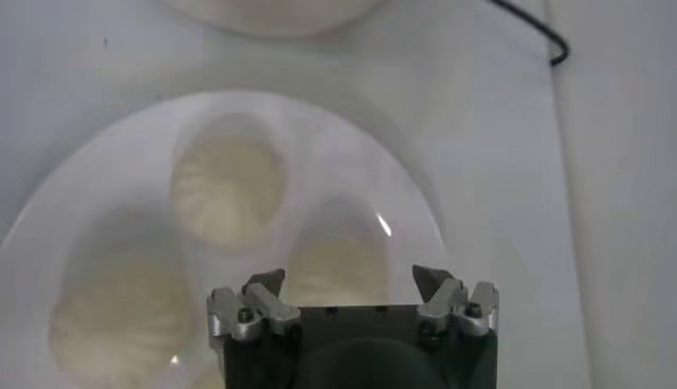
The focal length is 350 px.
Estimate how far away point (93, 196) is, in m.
0.238
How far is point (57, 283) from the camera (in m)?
0.228
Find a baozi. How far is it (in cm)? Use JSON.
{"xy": [227, 188], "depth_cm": 27.1}
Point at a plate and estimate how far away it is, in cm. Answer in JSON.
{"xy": [65, 212], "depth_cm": 23.0}
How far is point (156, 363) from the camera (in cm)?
24.1
